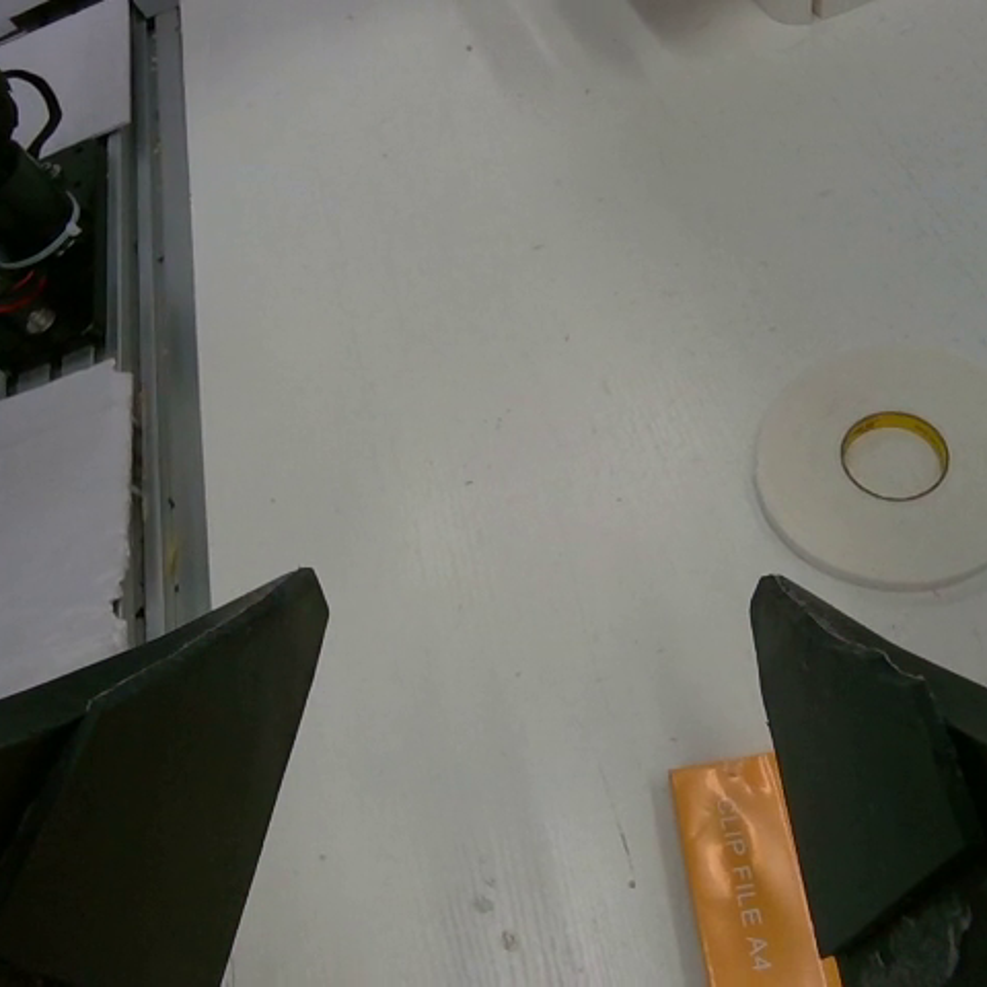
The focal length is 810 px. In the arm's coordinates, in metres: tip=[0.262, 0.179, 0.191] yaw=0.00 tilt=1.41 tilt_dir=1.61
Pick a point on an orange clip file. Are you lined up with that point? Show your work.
Orange clip file: pixel (753, 893)
Spot straight below the gripper: (643, 778)
Error right in the image ≈ 0.036 m
Error up in the image ≈ -0.040 m
Image right, in the arm's axes = (cos(yaw), sin(yaw)) = (cos(0.00), sin(0.00)) = (1.000, 0.000)
Image up, in the arm's axes = (-sin(yaw), cos(yaw)) = (0.000, 1.000)
Move = error right × image right + error up × image up = 0.036 × (1.000, 0.000) + (-0.040) × (0.000, 1.000) = (0.036, -0.040) m
New position = tip + move = (0.262, 0.179) + (0.036, -0.040) = (0.298, 0.139) m
Length of the move = √(0.036² + (-0.040)²) = 0.054 m
Lined up (within 0.02 m)? 0.054 ≥ 0.02, so no
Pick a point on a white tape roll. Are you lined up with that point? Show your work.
White tape roll: pixel (899, 467)
Spot straight below the gripper: (643, 778)
Error right in the image ≈ 0.110 m
Error up in the image ≈ 0.116 m
Image right, in the arm's axes = (cos(yaw), sin(yaw)) = (cos(0.00), sin(0.00)) = (1.000, 0.000)
Image up, in the arm's axes = (-sin(yaw), cos(yaw)) = (0.000, 1.000)
Move = error right × image right + error up × image up = 0.110 × (1.000, 0.000) + 0.116 × (0.000, 1.000) = (0.110, 0.116) m
New position = tip + move = (0.262, 0.179) + (0.110, 0.116) = (0.372, 0.295) m
Length of the move = √(0.110² + 0.116²) = 0.160 m
Lined up (within 0.02 m)? 0.160 ≥ 0.02, so no
